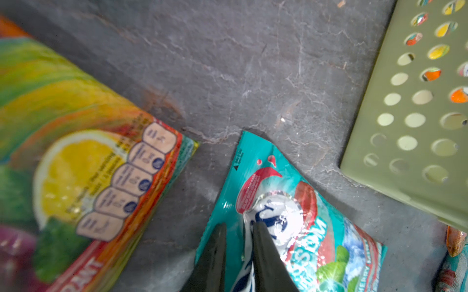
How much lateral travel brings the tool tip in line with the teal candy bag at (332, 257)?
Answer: Right 6.3 cm
